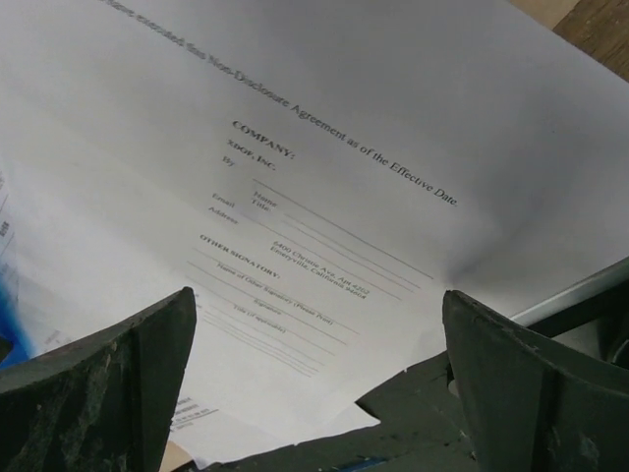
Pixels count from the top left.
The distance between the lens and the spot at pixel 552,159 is 12.5cm.
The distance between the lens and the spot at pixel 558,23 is 10.4cm.
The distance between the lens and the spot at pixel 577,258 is 14.3cm.
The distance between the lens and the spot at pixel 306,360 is 23.3cm.
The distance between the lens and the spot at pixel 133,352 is 10.0cm.
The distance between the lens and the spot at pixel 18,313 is 29.3cm.
